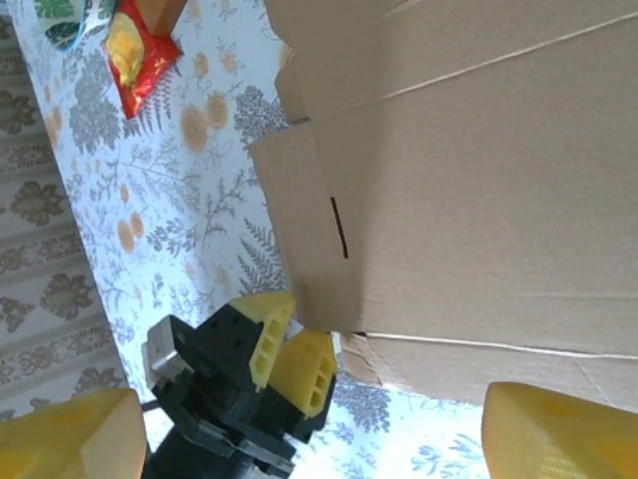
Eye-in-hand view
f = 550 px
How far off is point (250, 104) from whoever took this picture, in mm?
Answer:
394 millimetres
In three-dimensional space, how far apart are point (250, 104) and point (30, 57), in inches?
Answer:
19.0 inches
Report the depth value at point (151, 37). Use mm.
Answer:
442 millimetres
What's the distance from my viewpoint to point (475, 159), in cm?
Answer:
27.6 centimetres
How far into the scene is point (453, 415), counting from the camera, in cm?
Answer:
33.3 centimetres
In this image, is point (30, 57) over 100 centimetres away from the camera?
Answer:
no
